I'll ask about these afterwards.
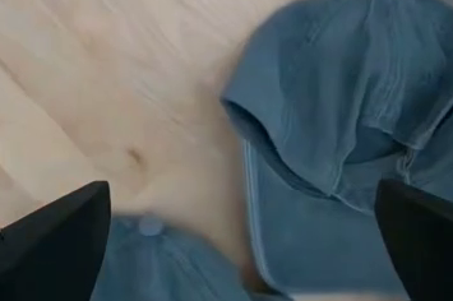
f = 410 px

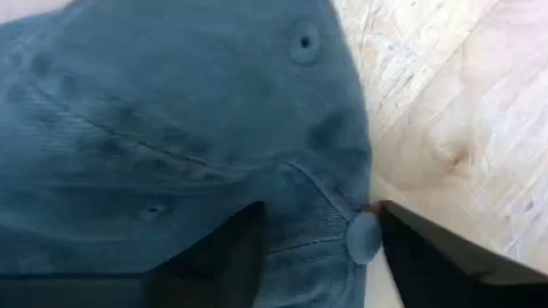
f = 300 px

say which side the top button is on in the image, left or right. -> right
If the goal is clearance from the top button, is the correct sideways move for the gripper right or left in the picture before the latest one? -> right
